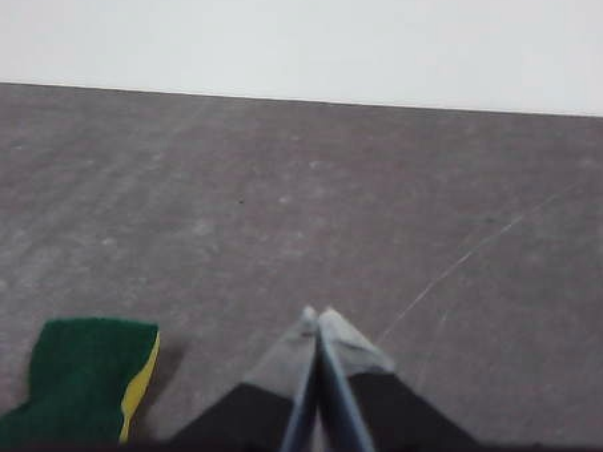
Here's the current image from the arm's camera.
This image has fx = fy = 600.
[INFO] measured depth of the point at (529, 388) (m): 0.362
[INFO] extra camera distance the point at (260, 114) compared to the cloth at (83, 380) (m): 0.440
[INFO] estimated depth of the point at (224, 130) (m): 0.717
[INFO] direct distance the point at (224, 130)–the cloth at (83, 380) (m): 0.440
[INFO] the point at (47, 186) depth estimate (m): 0.589
